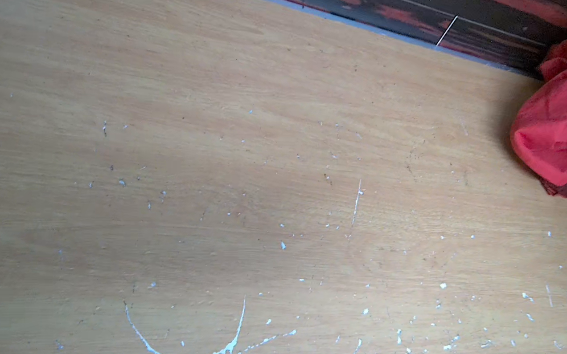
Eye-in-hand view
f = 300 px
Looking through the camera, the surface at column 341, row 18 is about fifty centimetres away.
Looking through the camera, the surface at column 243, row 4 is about forty-seven centimetres away.
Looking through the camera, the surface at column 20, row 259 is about twenty-seven centimetres away.
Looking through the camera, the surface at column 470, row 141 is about forty-three centimetres away.
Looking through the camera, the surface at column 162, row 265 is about twenty-nine centimetres away.
